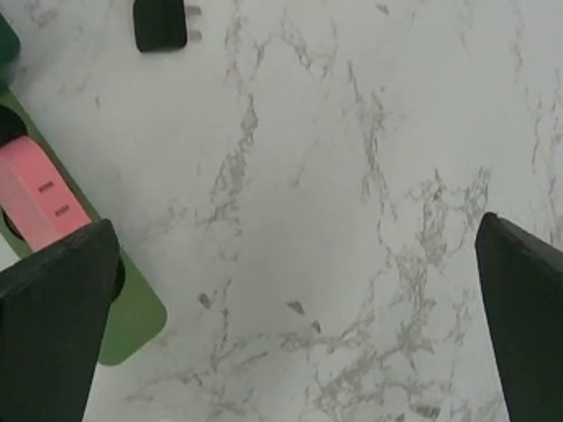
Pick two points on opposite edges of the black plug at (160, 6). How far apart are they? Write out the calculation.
True span ≈ 3.1 cm
Opposite edges: (134, 9), (185, 5)
Span in the image = √((185 - 134)² + (9 - 5)²) = 51 px
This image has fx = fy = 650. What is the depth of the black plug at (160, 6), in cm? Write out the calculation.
Distance from the camera = focal length · true span / span in the image = 650 · 3.1 / 51 = 39.5 cm
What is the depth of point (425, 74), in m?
0.496
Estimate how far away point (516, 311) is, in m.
0.122
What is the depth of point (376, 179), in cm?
46.4
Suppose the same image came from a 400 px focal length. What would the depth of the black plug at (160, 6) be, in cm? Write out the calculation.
Distance from the camera = focal length · true span / span in the image = 400 · 3.1 / 51 = 24.3 cm
